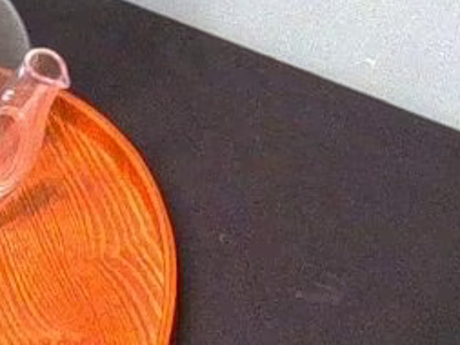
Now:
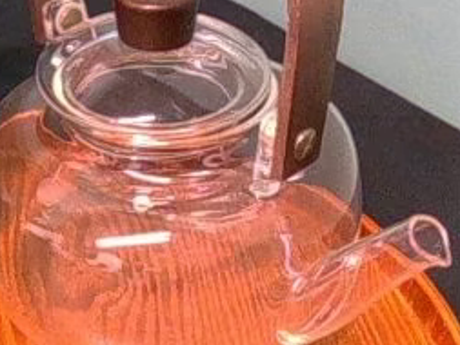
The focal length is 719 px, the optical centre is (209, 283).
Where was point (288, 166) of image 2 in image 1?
out of view
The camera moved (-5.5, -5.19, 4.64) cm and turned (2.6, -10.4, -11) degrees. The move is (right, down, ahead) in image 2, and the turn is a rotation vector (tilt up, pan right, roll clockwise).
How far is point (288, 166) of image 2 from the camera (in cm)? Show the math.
Match in image 1: out of view, so can't triangulate
Estimated depth ~ 20.6 cm
